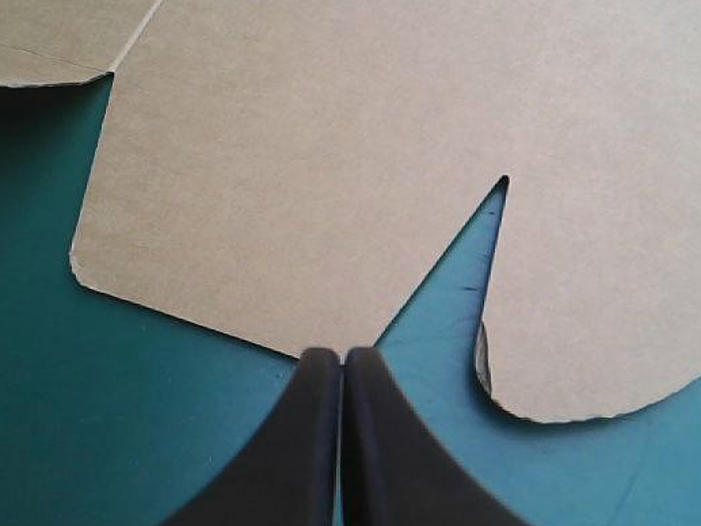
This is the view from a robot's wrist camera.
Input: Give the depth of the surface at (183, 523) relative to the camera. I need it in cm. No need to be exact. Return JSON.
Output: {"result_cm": 7}
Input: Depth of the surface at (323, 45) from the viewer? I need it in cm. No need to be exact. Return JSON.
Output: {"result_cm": 26}
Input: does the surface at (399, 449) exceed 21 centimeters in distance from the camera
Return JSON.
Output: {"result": false}
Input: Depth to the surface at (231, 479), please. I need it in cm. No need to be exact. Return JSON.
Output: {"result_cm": 8}
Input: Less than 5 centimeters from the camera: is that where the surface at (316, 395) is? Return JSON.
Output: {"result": false}
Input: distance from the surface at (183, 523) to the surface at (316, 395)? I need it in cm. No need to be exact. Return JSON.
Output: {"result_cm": 3}
